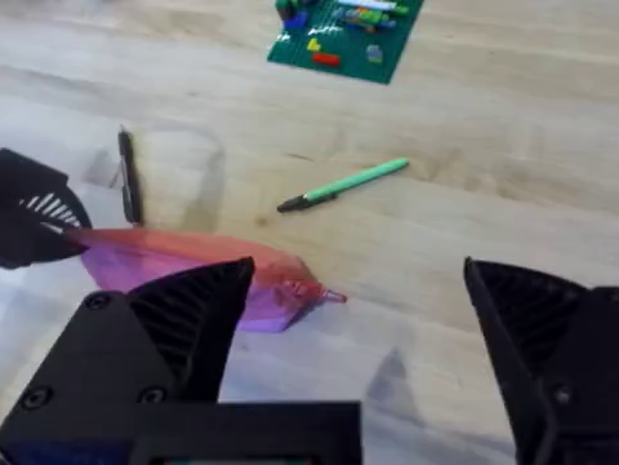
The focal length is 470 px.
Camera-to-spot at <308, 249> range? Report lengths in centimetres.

48.3 cm

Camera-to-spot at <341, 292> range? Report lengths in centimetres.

45.8 cm

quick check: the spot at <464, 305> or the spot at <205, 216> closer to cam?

the spot at <464, 305>

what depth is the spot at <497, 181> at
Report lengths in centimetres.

45.7 cm

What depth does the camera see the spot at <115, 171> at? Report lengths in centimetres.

58.7 cm

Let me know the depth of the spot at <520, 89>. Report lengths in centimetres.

48.9 cm

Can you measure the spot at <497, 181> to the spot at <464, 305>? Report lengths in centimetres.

13.2 cm

